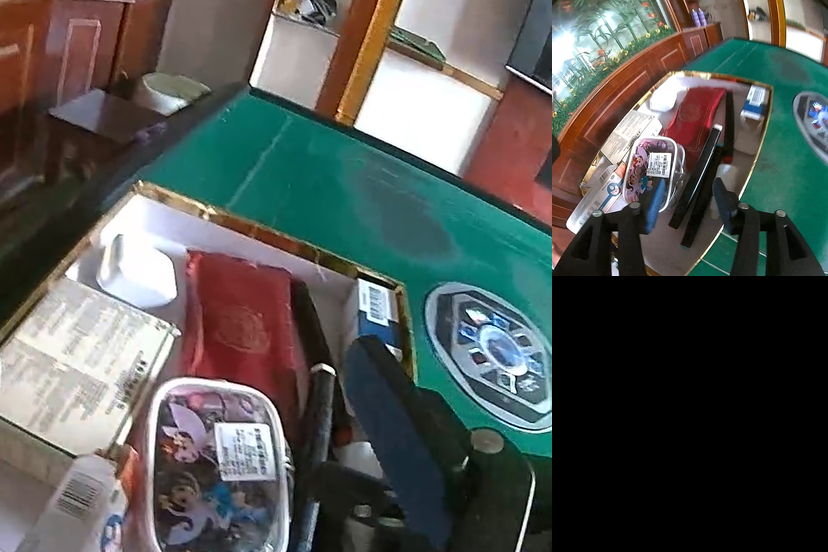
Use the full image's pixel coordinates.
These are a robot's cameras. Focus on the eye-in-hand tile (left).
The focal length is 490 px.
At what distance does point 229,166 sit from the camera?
0.531 metres

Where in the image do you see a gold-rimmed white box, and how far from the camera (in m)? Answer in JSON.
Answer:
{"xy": [239, 221], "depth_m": 0.379}

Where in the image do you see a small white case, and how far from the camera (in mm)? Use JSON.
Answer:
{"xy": [136, 268], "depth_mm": 296}

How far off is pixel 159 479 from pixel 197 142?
1.414ft

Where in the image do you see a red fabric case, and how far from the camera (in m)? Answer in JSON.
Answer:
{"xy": [239, 331], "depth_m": 0.307}

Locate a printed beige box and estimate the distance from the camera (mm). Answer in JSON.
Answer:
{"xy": [81, 371], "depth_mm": 215}

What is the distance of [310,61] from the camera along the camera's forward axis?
1.578 m

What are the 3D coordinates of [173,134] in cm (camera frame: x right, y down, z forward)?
(-11.5, -16.2, 53.0)

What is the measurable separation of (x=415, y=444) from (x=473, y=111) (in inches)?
71.43

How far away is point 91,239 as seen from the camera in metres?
0.303

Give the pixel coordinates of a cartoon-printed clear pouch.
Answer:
[219, 473]

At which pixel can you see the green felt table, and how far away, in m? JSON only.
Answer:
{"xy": [334, 181], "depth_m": 0.600}

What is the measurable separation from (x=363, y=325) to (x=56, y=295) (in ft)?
0.667

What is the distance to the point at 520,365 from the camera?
1.438ft

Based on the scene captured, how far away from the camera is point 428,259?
535 millimetres

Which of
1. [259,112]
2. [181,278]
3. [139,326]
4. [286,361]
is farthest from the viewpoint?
[259,112]

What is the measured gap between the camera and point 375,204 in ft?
1.938

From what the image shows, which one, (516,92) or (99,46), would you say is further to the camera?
(516,92)

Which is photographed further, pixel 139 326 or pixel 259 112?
pixel 259 112

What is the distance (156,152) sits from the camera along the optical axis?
0.481 m

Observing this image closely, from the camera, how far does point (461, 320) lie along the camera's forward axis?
0.460 metres

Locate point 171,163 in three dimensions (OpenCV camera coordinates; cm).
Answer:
(-10.7, -11.6, 48.5)

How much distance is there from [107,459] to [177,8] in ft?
5.955
